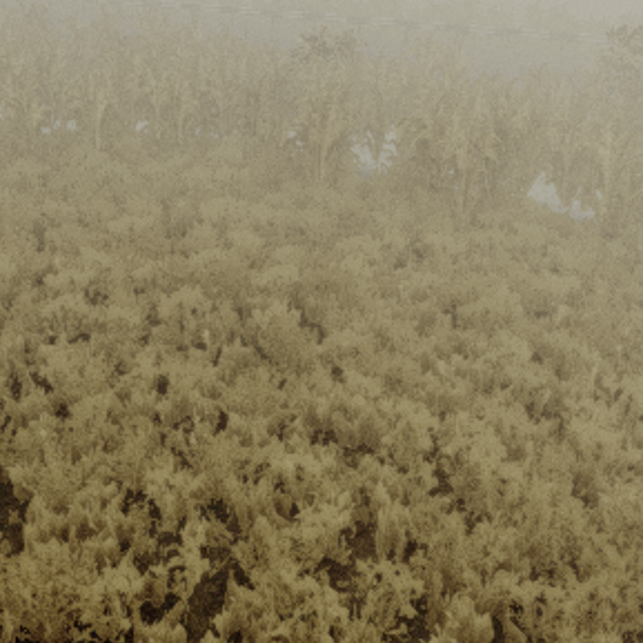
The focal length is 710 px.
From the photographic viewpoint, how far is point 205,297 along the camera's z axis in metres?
8.81

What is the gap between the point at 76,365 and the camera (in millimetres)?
7240

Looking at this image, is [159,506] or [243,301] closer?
[159,506]

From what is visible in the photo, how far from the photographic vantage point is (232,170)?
11913 millimetres

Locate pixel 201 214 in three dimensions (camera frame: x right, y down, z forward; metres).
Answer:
(-1.93, -1.75, 11.17)

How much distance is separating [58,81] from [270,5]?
19.9m

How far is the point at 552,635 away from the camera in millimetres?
5479

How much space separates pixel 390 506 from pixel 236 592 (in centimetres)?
138

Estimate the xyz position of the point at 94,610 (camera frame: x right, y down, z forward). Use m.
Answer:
(-1.60, 1.96, 5.34)

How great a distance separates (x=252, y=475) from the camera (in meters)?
6.26

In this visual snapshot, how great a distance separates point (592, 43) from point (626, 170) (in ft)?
63.3

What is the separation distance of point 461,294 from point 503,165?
4.17 metres

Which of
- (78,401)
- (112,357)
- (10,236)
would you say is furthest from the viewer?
(10,236)

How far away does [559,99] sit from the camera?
16.7m

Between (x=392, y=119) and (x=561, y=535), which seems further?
(x=392, y=119)

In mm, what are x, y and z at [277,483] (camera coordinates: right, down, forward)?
(-407, 1353, 6574)

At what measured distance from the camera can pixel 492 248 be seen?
1081 centimetres

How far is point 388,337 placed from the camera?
8.43 m

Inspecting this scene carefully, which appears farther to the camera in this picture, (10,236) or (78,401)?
(10,236)

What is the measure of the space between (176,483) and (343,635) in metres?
1.70

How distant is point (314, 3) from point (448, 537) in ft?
97.1

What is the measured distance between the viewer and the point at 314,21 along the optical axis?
28702 mm

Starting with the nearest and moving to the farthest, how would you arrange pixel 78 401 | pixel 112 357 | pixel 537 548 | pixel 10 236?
pixel 537 548 < pixel 78 401 < pixel 112 357 < pixel 10 236
